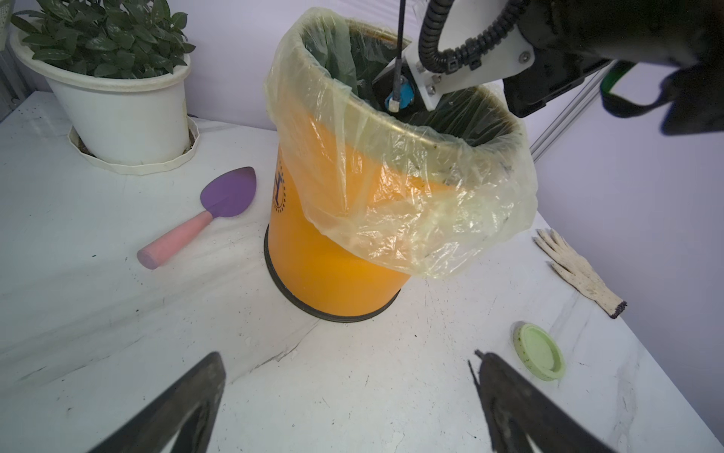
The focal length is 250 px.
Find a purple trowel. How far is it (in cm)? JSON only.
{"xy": [227, 195], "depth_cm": 40.3}
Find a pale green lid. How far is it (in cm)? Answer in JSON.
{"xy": [536, 348], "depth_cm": 41.8}
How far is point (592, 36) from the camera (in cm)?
10.2
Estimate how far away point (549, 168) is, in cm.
75.2
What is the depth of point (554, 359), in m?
0.42
